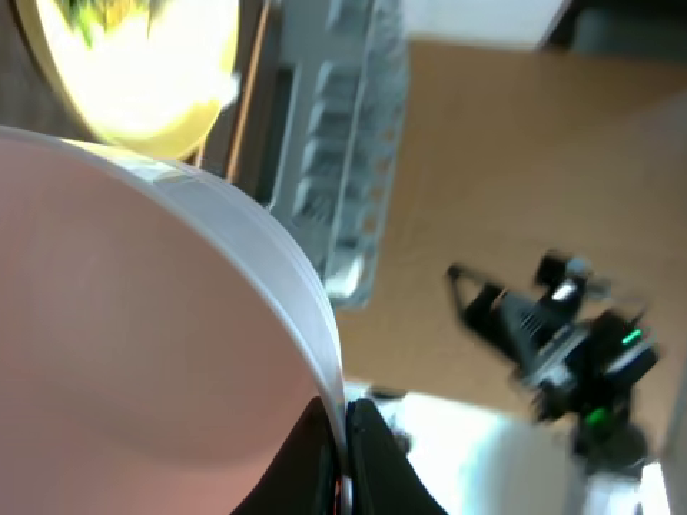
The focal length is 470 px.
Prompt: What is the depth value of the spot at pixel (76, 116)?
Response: It's 9.2 inches away.

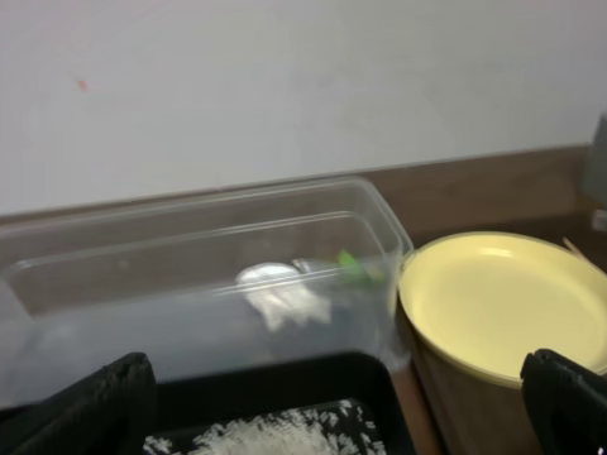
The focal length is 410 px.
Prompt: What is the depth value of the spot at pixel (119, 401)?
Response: It's 3.4 inches away.

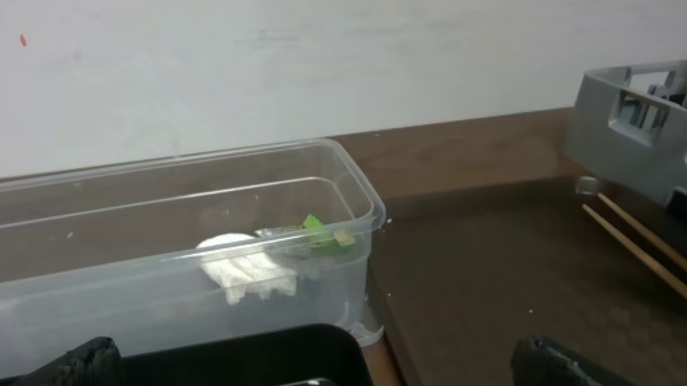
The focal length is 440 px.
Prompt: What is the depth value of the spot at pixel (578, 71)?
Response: It's 26.8 inches away.

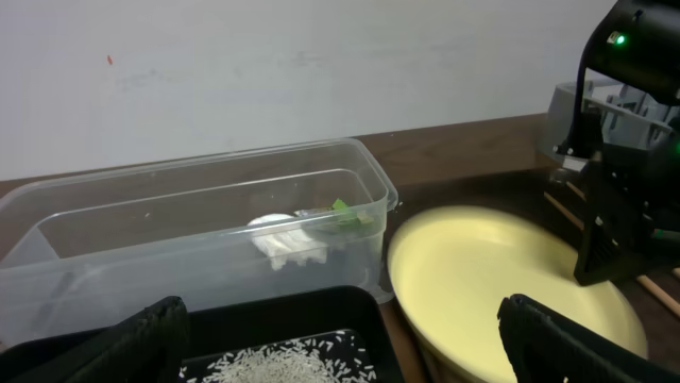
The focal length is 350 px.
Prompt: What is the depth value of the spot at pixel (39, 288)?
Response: It's 8.9 inches away.

